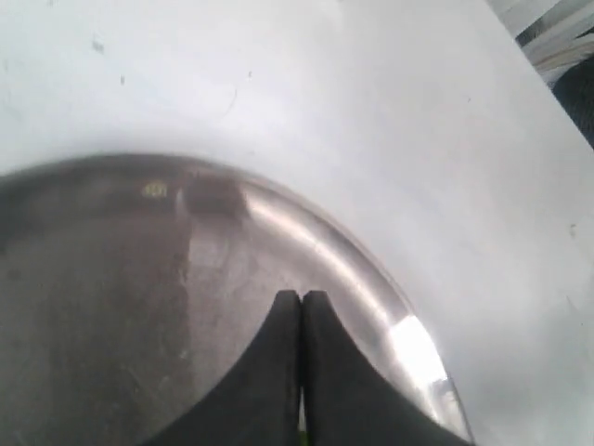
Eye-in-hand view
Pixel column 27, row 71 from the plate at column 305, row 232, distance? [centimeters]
13.3 cm
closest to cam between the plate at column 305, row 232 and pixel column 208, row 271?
pixel column 208, row 271
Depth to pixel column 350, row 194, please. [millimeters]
257 mm
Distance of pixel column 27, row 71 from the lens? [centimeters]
17.1 cm
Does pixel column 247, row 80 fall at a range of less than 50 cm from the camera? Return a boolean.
true
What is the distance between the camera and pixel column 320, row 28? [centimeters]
30.9 cm
